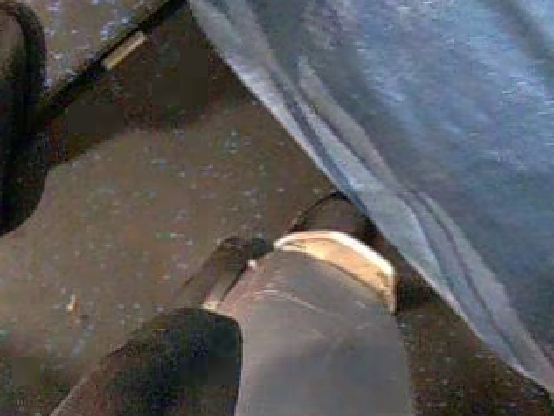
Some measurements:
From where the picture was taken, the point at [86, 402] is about 7.1 cm away.
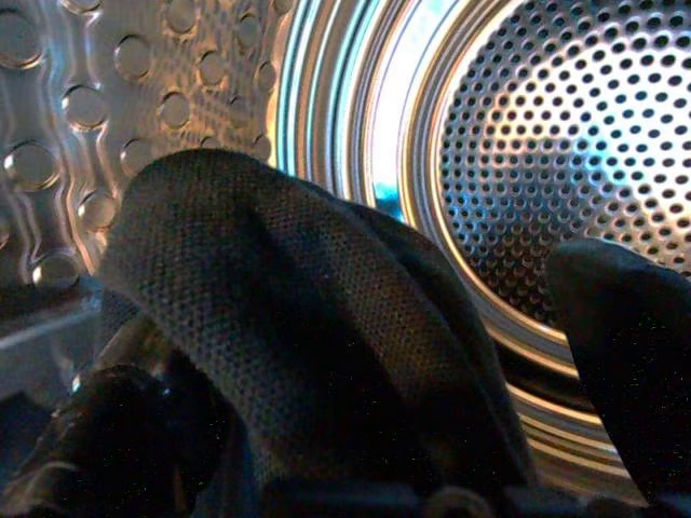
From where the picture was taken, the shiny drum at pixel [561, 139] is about 37.9 cm away.
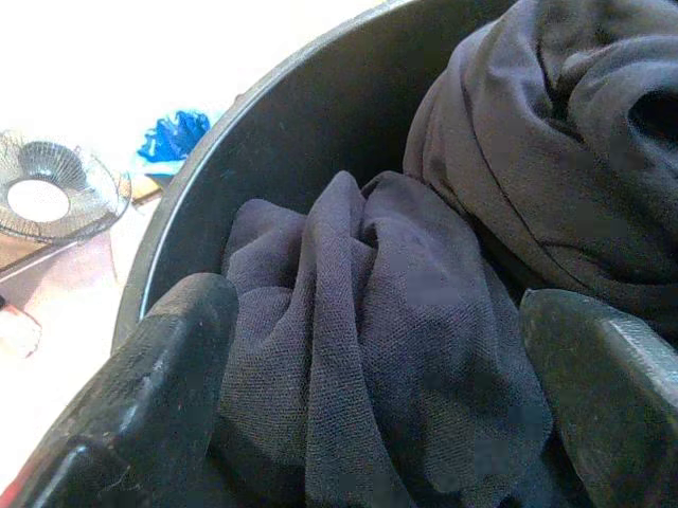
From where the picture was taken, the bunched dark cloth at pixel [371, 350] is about 11.9 cm away.
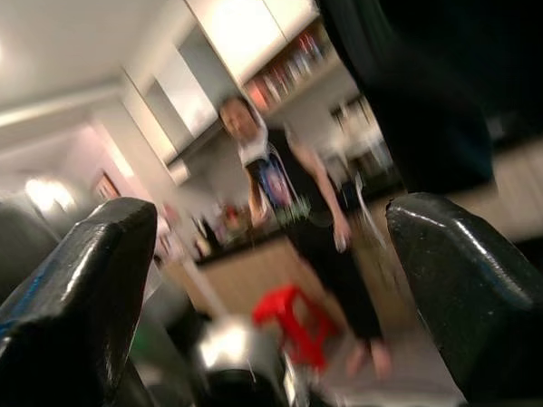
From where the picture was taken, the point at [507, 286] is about 6.1 cm away.
